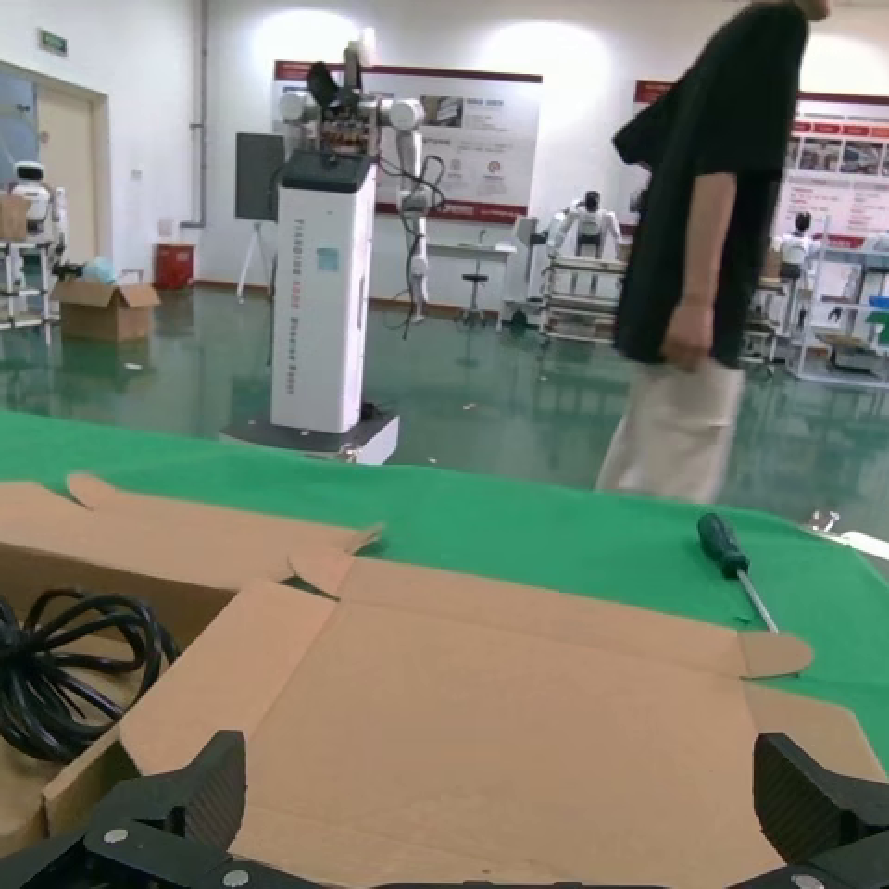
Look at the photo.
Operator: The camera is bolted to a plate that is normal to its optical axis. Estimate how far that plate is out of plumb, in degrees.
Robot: 17 degrees
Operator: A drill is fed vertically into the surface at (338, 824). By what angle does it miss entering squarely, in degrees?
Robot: 2 degrees
